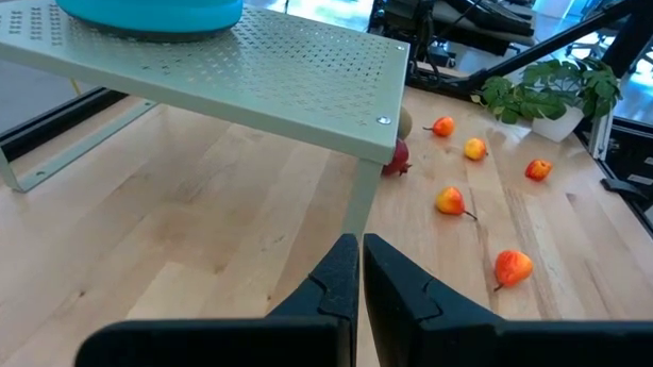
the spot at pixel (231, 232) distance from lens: 323 mm
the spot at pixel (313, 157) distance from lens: 437 mm
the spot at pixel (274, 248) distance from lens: 316 mm
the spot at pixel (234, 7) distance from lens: 274 mm
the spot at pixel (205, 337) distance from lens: 36 mm
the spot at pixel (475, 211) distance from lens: 409 mm
